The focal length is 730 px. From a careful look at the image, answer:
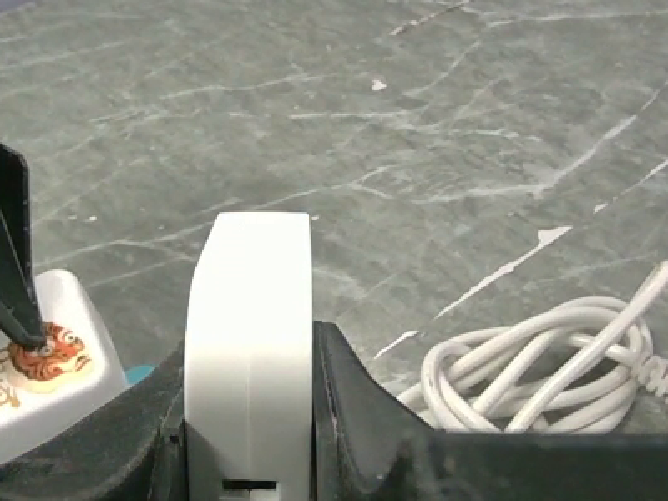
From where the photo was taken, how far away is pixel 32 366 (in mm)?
256

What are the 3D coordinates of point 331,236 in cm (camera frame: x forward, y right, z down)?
(43.2, -0.2, -0.8)

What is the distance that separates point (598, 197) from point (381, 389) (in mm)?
366

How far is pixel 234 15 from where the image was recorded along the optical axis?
60.6 centimetres

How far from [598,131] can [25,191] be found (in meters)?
0.354

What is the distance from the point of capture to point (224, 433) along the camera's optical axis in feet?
0.318

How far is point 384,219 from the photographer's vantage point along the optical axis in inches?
17.20

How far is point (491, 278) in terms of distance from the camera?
0.402 metres

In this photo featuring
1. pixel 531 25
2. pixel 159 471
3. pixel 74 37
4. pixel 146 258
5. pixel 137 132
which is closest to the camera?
pixel 159 471

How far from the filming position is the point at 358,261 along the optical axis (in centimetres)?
41.7

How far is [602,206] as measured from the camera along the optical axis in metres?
0.430

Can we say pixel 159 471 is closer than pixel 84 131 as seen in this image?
Yes

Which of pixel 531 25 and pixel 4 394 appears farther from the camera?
pixel 531 25

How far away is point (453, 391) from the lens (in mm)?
310

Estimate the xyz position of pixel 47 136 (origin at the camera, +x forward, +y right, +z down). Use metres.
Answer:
(0.519, -0.210, -0.084)

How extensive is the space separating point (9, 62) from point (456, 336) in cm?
45.7

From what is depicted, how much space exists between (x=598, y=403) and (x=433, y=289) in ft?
0.341

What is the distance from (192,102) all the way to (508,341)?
0.309 meters

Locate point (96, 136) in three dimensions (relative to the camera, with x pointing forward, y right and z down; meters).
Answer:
(0.514, -0.172, -0.083)

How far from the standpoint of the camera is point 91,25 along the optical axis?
24.37 inches

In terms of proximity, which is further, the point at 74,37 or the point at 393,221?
the point at 74,37

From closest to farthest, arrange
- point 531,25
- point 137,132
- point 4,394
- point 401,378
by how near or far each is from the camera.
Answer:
point 4,394
point 401,378
point 137,132
point 531,25

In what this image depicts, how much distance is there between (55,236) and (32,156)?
90mm
